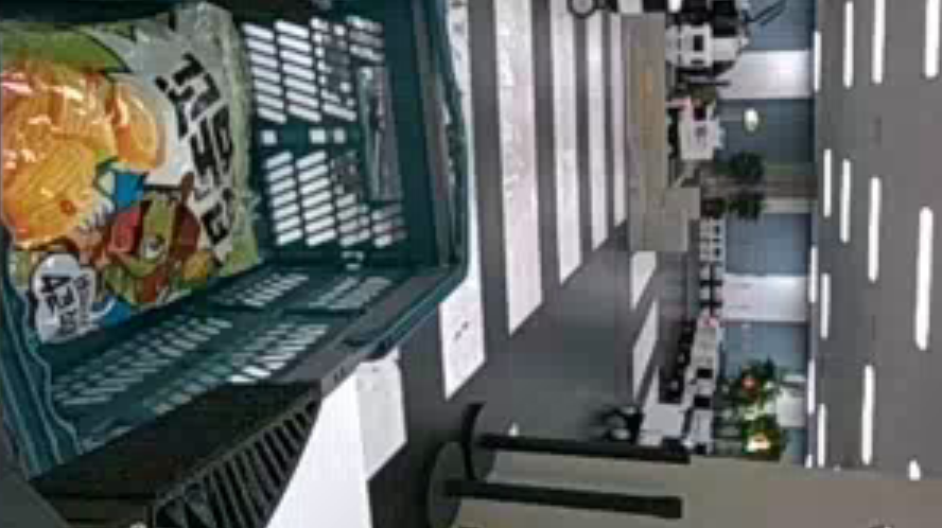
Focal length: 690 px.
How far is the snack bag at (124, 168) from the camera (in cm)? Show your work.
Real size: about 14.5 cm
Endpoints: (117, 28), (133, 317)
Apparent size = sqrt((133 - 117)^2 + (317 - 28)^2) = 289 px
Depth = focal length * real size / apparent size = 690 * 14.5 / 289 = 34.6 cm
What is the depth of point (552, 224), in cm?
404.9
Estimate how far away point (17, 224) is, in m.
0.268
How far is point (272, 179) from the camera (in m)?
0.480
